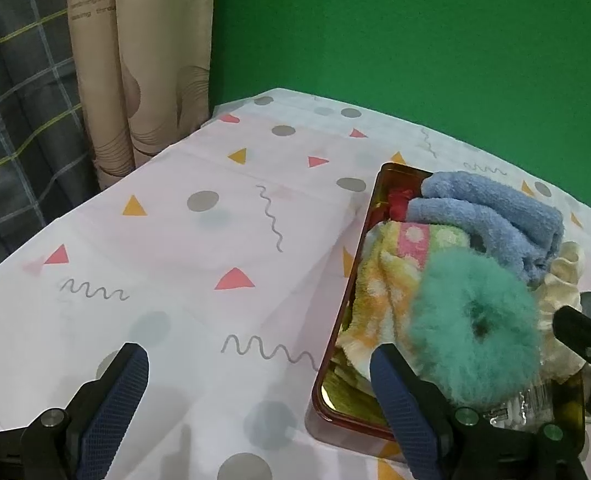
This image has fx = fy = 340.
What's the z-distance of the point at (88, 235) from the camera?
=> 273 mm.
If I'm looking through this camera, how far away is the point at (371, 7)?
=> 414 mm.
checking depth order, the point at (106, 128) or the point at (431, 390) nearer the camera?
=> The point at (431, 390).
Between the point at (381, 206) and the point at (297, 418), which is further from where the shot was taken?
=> The point at (381, 206).
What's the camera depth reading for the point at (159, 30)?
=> 356 mm.
